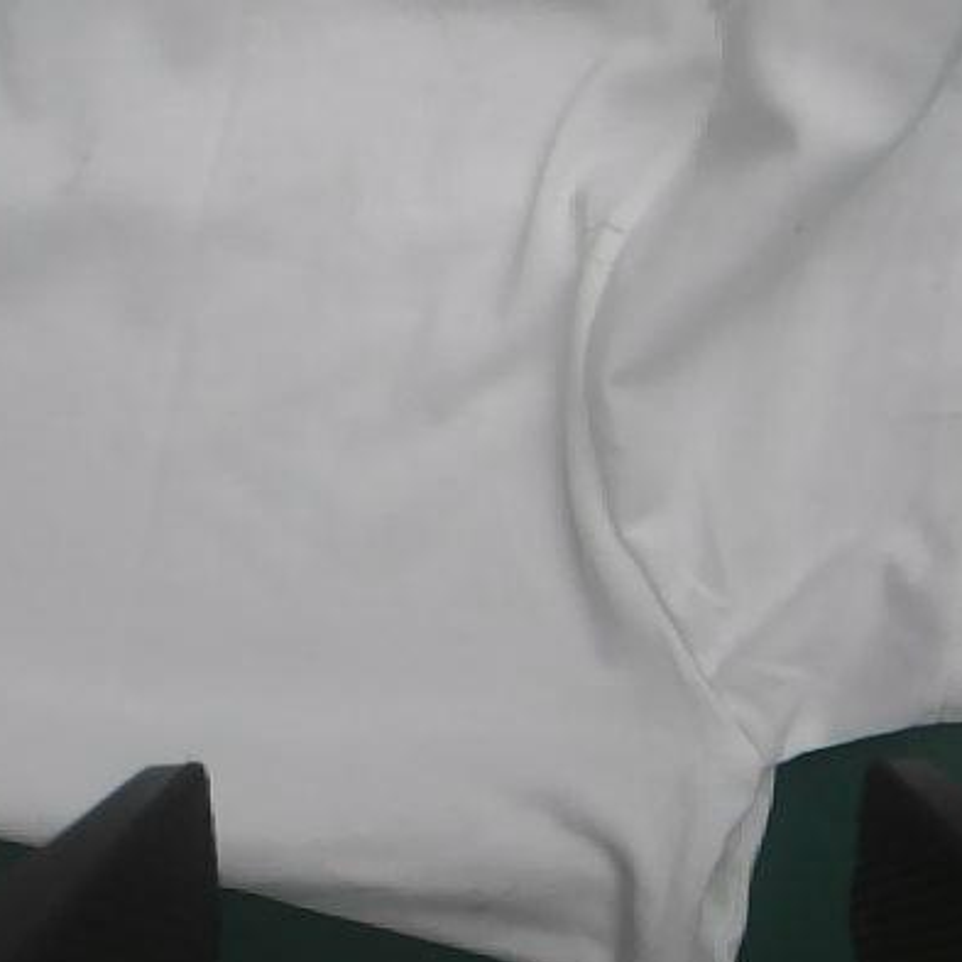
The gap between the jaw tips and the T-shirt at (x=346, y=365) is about 18.5 centimetres.
